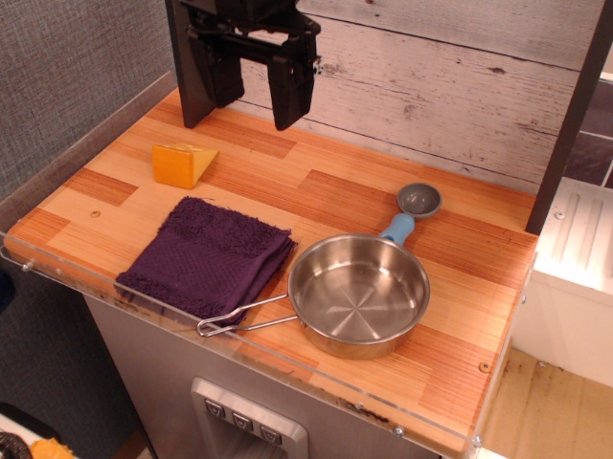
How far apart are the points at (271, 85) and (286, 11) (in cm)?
4.2
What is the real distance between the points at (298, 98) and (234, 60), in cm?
5.8
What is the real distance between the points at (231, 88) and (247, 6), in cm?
7.8
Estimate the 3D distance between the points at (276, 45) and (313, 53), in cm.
2.9
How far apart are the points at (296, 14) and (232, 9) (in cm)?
3.6
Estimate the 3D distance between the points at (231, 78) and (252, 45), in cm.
4.7
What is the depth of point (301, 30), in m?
0.314
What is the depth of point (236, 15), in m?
0.331
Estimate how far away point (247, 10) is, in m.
0.324
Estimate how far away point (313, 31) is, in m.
0.315
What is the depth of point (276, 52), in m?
0.329
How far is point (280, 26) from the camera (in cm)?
31.9
